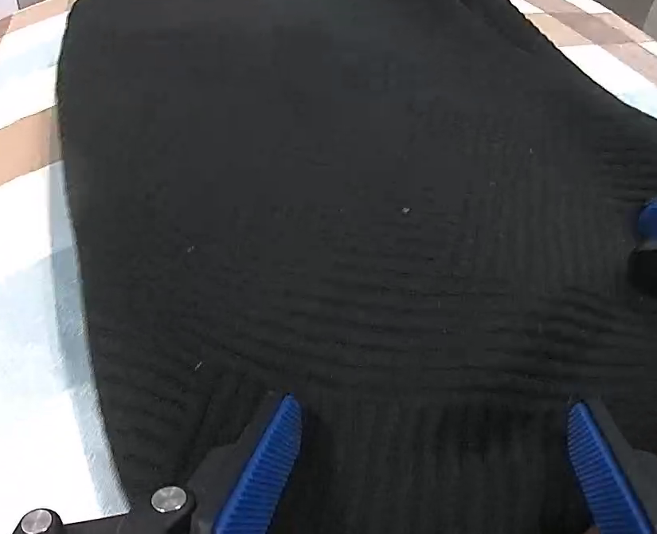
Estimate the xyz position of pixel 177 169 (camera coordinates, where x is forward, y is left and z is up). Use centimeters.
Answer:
(19.6, 6.4, 4.0)

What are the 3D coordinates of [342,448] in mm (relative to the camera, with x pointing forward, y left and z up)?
(125, -2, -48)

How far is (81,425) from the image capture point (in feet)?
0.464

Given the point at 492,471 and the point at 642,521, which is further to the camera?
the point at 492,471

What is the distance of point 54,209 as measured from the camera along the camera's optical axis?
0.205m

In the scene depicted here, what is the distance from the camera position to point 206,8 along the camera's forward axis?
0.304 metres

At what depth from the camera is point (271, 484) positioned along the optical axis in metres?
0.095

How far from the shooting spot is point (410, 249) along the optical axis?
6.63 inches

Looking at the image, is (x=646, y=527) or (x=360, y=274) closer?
(x=646, y=527)

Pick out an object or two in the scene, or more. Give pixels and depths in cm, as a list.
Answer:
- black knit garment (368,221): 17.8 cm

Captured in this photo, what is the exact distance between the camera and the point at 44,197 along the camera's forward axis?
0.210 m

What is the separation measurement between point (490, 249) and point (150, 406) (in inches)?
4.92

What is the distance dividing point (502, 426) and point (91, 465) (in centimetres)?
12.7

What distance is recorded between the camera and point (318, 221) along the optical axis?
179mm

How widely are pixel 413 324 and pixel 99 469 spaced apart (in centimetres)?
11.0

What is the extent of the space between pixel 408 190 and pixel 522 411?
0.097 m

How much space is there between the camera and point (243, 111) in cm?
22.5

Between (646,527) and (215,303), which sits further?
(215,303)
